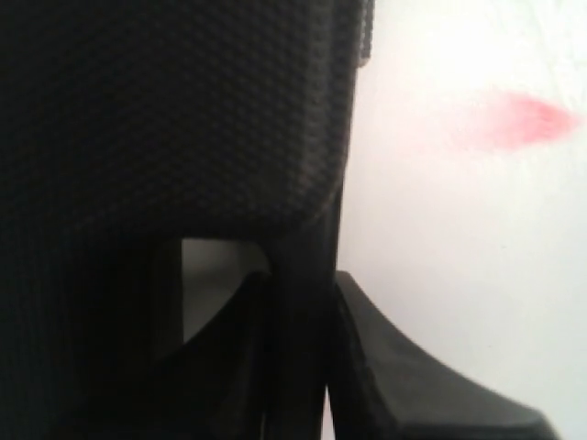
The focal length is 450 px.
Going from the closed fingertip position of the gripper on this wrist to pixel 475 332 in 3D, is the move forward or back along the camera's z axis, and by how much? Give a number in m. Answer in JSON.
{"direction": "forward", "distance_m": 0.022}

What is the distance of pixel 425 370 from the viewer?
0.070m

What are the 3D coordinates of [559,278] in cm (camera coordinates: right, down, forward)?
(8.0, 2.3, 13.6)

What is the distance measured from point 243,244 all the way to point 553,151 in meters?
0.090

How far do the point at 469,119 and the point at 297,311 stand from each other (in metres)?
0.072

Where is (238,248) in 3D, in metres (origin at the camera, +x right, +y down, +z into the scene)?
(-0.016, 0.014, 0.132)

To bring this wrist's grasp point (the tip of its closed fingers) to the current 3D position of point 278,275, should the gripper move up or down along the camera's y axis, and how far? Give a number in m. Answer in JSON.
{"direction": "up", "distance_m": 0.020}

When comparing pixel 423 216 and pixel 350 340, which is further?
pixel 423 216

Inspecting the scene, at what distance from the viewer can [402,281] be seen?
13.6 centimetres

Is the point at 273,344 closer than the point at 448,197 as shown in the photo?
Yes

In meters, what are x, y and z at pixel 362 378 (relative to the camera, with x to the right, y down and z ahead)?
(0.010, 0.026, 0.067)

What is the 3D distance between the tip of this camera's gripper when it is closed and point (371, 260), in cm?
3.1

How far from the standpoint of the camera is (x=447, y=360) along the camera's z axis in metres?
0.145

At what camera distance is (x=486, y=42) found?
116 mm

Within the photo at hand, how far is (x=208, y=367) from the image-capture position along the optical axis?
7.0cm

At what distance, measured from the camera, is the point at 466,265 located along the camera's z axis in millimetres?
135

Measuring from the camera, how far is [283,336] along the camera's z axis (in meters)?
0.082

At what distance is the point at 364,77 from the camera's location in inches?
4.65

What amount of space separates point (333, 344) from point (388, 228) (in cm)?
5.8

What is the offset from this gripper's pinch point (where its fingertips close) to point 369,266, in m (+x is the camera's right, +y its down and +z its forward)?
(0.021, -0.015, 0.015)

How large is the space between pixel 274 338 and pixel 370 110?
0.221ft

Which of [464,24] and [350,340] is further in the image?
[464,24]

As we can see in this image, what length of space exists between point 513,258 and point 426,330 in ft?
0.111

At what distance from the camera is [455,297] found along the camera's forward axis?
5.43 inches

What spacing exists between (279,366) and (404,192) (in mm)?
72
